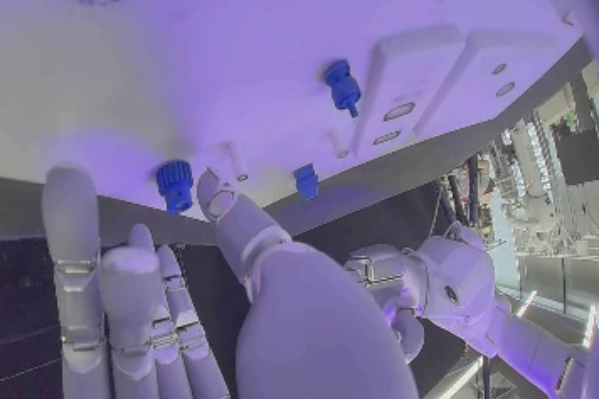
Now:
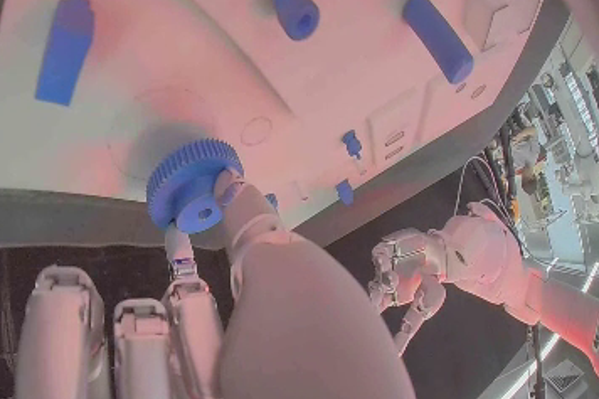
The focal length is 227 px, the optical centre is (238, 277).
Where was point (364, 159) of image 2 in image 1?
[350, 133]
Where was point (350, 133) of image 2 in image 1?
[348, 66]
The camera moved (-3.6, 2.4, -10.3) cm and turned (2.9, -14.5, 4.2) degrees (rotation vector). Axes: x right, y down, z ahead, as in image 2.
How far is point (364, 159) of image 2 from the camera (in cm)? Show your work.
Match in image 1: (350, 133)
Lens distortion: too large to triangulate
Depth ≈ 23.1 cm
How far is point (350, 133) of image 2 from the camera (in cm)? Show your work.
Match in image 1: (348, 66)
Lens distortion: too large to triangulate
Depth ≈ 17.3 cm
